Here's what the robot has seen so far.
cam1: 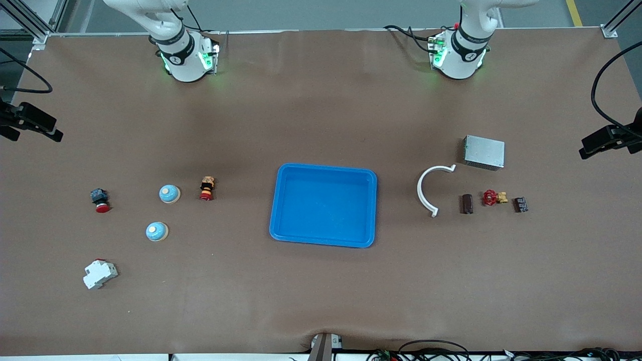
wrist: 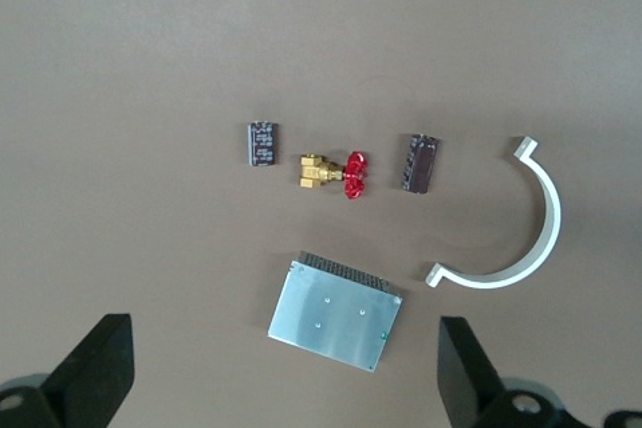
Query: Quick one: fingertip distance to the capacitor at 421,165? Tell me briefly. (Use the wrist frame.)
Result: Distance is 42.4 cm.
